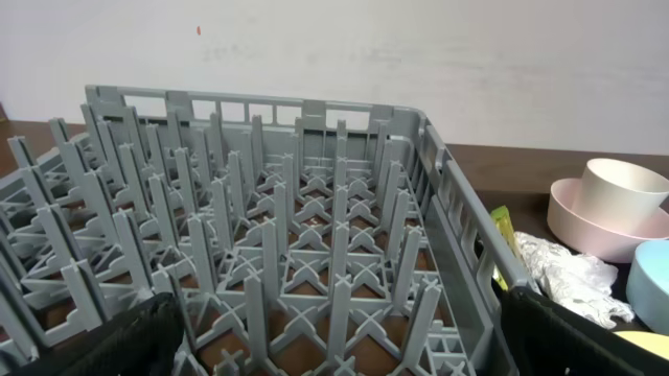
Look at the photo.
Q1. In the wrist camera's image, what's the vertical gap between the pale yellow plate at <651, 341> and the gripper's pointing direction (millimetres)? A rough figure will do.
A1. 150 millimeters down

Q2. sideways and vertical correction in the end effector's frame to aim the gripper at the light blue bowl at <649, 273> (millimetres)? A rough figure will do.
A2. 260 millimeters right / 113 millimeters down

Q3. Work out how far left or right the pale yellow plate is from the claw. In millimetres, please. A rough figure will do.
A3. 246 millimeters right

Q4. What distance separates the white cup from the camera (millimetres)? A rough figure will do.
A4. 327 millimeters

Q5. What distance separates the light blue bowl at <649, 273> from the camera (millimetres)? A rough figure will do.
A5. 278 millimeters

